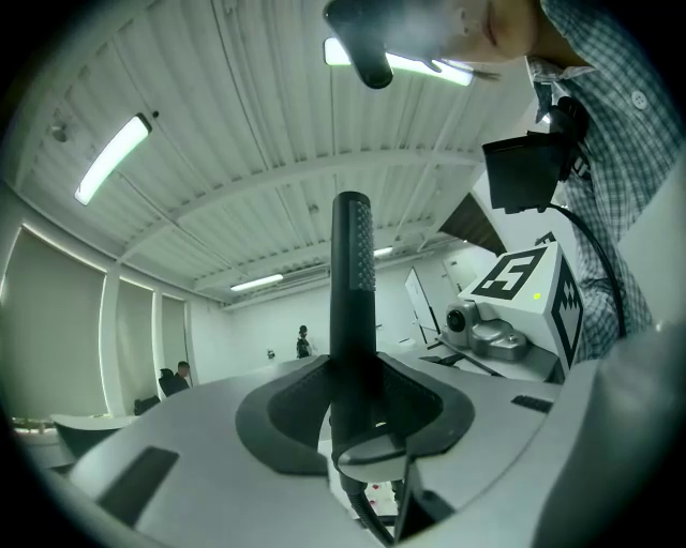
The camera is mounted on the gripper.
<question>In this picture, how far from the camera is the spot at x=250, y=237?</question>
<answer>about 235 centimetres</answer>
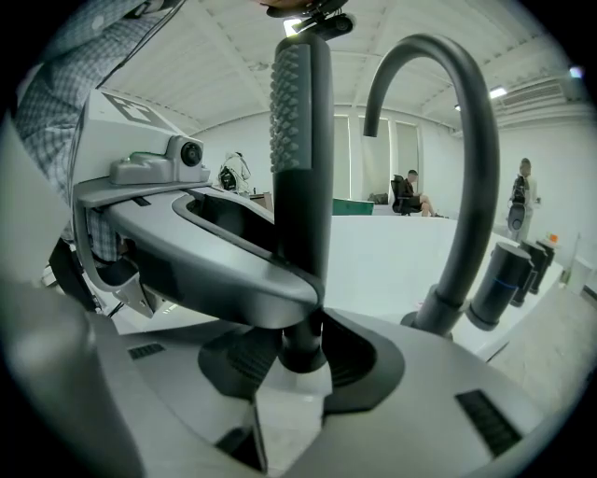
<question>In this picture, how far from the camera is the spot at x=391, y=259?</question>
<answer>about 67 centimetres</answer>
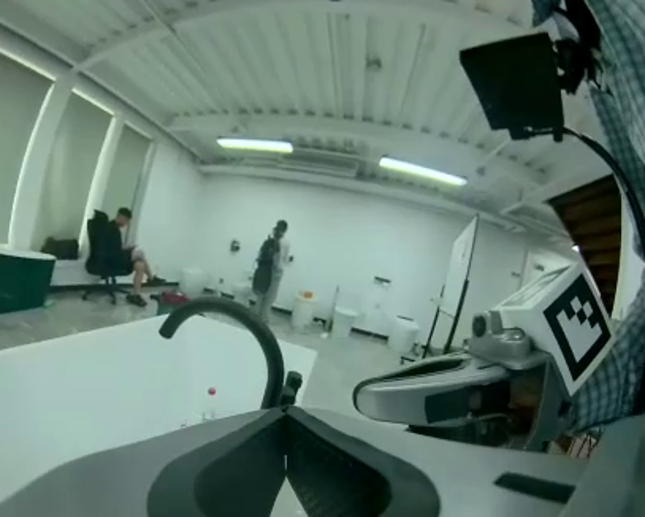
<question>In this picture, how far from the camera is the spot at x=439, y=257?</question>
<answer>about 423 centimetres</answer>
